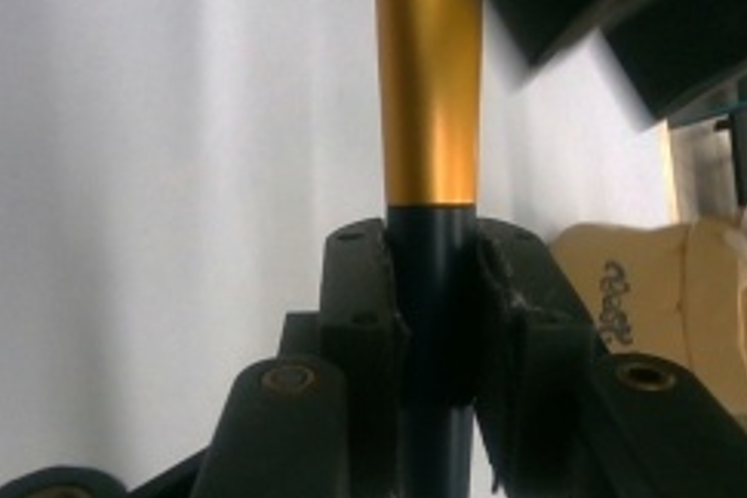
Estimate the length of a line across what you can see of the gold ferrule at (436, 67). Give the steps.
Physical size ≈ 1.2 cm
Opposite edges: (382, 67), (481, 67)
Size in the image = 481 - 382 = 99 px
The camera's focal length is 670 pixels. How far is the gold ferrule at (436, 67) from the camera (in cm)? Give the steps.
Depth = focal length * physical size / size in the image = 670 * 1.2 / 99 = 8.1 cm
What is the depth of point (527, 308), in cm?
7.7
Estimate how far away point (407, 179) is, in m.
0.083
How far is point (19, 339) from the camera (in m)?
0.121
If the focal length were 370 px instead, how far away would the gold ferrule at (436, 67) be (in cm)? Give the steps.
Depth = focal length * physical size / size in the image = 370 * 1.2 / 99 = 4.5 cm
